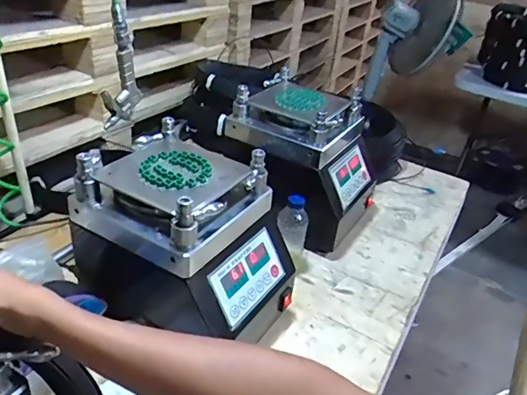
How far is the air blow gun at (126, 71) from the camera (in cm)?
74.1
